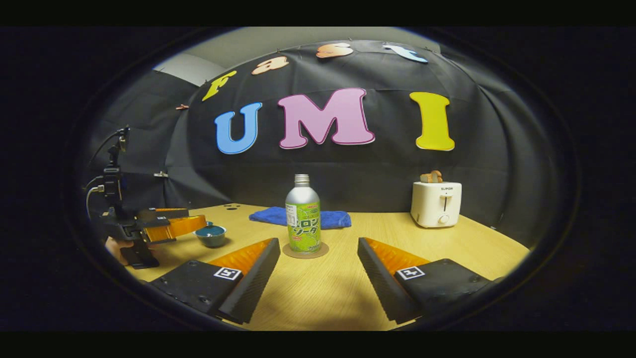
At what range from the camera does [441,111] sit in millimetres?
422

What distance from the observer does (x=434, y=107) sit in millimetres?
429

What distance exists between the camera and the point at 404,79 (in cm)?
43.6

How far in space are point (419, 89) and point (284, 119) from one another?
1.906ft

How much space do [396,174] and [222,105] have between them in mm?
911

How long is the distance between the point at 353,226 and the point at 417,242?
212 mm

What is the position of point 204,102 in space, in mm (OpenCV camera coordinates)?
(-698, -561, 647)

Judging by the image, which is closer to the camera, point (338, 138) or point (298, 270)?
point (298, 270)

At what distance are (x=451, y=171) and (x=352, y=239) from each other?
0.506m

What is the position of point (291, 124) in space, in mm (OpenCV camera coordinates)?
(-107, -263, 580)

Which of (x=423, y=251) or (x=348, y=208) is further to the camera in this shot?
(x=348, y=208)

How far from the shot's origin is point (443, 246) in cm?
25.9

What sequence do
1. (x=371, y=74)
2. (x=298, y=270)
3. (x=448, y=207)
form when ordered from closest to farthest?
(x=298, y=270), (x=448, y=207), (x=371, y=74)

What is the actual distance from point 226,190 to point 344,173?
0.614 m

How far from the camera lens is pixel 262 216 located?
52.9 centimetres

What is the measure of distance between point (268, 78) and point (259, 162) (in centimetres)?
46.7

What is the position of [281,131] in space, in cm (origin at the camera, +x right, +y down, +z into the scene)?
(-15.2, -23.7, 59.7)

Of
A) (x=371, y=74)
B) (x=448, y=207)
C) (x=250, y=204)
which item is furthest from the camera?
(x=250, y=204)

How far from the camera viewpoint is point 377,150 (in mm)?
534

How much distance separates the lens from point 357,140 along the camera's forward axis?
54.1 cm

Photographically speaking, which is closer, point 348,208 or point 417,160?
point 417,160

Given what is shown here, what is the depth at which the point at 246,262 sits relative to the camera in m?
0.095

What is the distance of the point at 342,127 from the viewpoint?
543 millimetres
